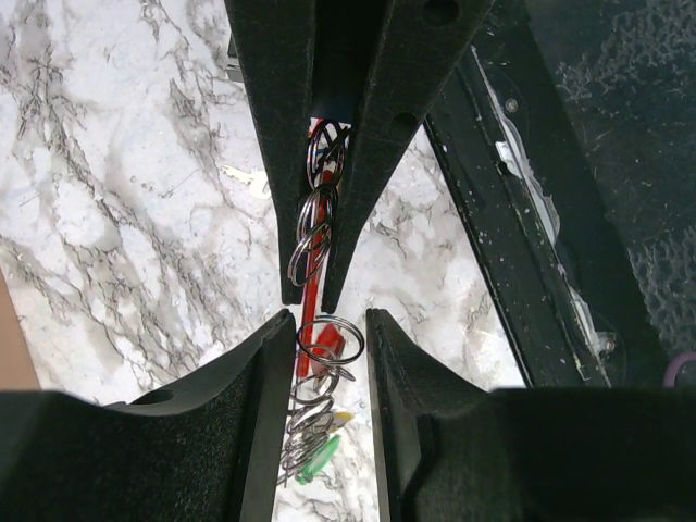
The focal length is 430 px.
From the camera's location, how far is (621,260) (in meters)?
0.393

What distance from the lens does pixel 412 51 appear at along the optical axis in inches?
3.94

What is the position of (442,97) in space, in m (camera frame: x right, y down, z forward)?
(0.085, -0.160, 0.401)

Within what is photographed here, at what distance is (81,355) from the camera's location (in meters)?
0.390

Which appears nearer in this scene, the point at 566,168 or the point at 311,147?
the point at 311,147

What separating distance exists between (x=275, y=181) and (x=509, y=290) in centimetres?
31.6

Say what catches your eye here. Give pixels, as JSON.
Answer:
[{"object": "rings", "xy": [326, 339]}, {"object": "keyring", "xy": [361, 345]}]

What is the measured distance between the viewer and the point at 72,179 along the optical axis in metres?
0.396

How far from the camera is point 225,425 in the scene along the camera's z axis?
64mm

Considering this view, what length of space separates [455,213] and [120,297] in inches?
12.60

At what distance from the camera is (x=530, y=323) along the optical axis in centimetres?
39.2

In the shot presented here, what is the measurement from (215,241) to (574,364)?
13.82 inches

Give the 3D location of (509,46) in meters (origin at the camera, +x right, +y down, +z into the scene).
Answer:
(0.149, -0.209, 0.400)

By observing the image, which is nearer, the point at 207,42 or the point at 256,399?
the point at 256,399

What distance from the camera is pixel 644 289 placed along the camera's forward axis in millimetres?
392

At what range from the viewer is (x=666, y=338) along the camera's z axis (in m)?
0.390

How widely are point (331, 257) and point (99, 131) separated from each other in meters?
0.362

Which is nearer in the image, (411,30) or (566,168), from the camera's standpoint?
(411,30)
